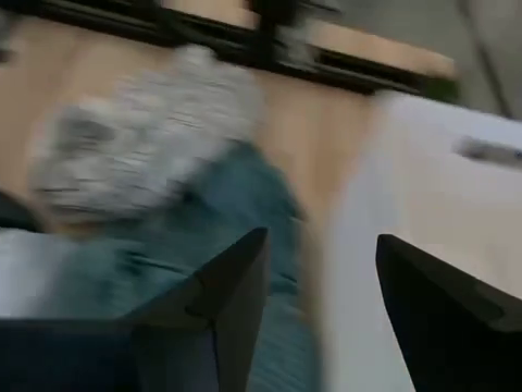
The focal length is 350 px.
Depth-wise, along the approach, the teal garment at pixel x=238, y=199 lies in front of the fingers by 24 centimetres.
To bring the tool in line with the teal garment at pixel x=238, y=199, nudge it left.
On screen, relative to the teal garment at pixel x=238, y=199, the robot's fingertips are lower.
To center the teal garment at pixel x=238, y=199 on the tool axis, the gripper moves 6 centimetres left and 8 centimetres down.
